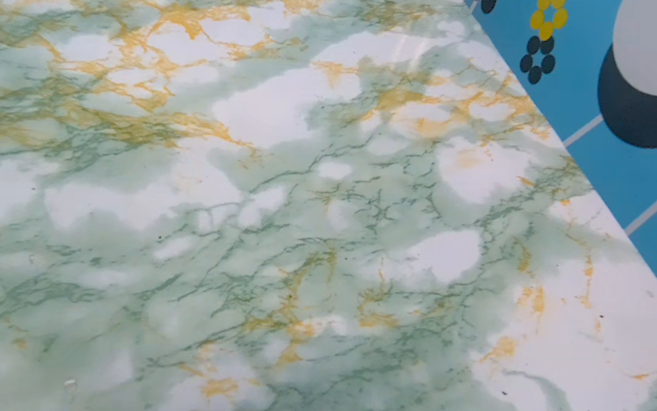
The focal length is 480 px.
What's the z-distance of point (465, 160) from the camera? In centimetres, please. 29.6
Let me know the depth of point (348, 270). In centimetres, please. 22.4
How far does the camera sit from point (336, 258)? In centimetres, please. 22.6
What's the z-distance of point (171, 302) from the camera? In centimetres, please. 19.0
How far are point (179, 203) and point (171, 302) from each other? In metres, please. 0.049
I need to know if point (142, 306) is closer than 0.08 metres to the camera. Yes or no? No.
